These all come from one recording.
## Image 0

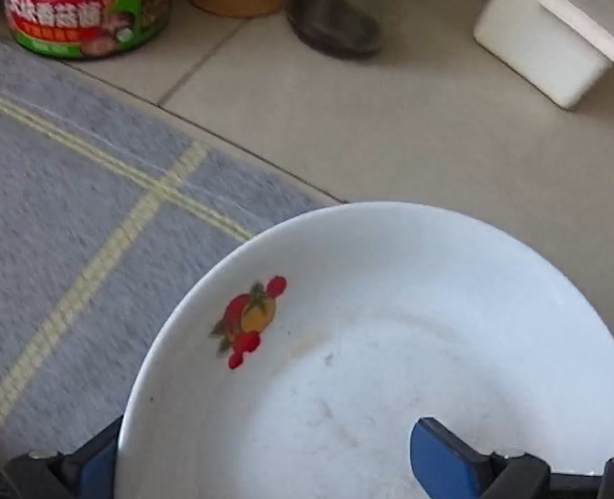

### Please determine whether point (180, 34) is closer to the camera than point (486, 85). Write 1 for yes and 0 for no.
1

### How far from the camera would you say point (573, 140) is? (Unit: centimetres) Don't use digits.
Thirty-three centimetres.

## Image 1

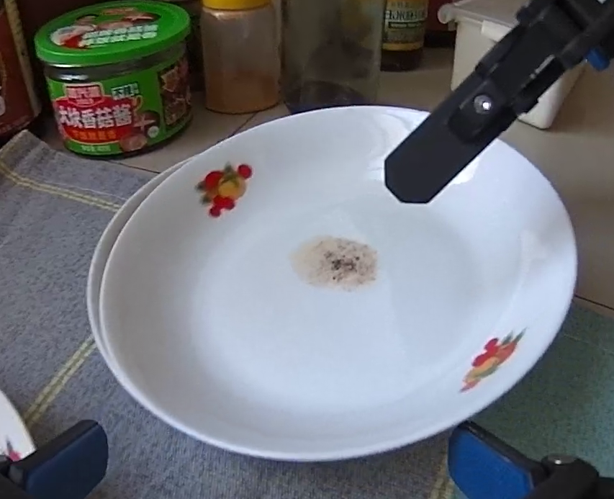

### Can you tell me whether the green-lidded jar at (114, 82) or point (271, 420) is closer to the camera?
Point (271, 420).

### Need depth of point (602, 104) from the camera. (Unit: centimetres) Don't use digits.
Forty-four centimetres.

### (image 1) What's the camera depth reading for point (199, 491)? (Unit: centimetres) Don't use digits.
Seventeen centimetres.

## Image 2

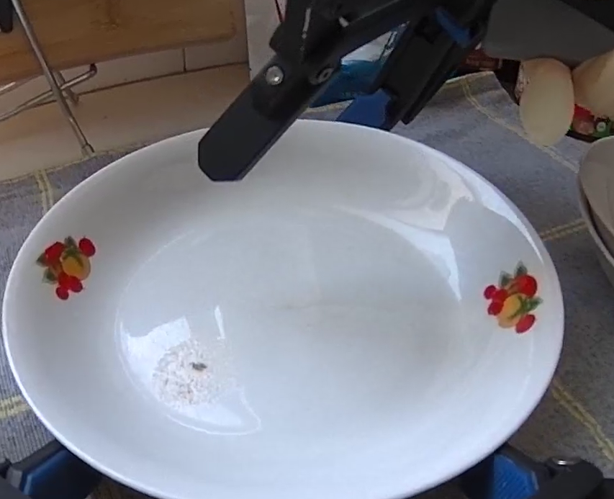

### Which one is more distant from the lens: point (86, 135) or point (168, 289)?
Point (86, 135).

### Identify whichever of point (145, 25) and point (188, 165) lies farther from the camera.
Point (145, 25).

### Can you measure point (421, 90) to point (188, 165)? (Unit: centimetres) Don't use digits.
Ten centimetres.

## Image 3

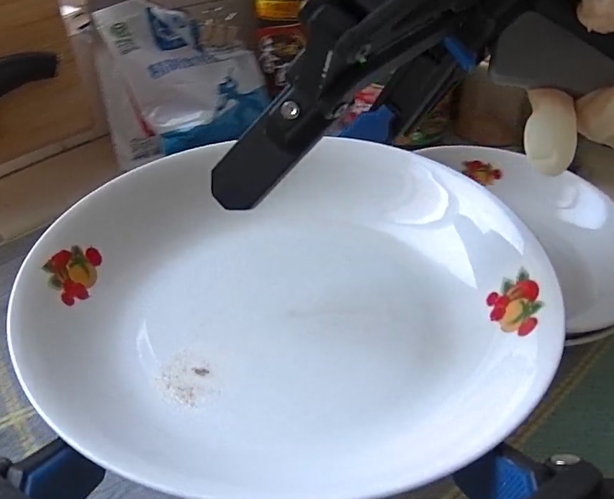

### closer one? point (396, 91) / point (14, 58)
Point (396, 91).

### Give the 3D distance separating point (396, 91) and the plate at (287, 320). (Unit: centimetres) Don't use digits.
Twelve centimetres.

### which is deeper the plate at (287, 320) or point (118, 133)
Point (118, 133).

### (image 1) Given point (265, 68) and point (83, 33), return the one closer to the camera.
Point (83, 33).

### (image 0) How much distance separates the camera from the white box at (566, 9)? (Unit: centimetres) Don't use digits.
Twenty-eight centimetres.

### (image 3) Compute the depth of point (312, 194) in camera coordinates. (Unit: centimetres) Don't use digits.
Twenty-two centimetres.

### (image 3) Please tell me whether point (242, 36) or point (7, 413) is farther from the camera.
Point (242, 36).

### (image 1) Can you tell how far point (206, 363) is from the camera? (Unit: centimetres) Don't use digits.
Twenty centimetres.

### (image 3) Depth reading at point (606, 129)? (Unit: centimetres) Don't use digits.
Seventeen centimetres.

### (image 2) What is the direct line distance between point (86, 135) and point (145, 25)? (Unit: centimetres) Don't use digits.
Eight centimetres.

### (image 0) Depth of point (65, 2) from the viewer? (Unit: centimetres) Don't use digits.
Twenty-two centimetres.

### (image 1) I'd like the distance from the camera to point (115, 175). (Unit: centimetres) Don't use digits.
Thirty-one centimetres.

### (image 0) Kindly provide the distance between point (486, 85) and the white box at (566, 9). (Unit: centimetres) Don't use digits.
Eight centimetres.

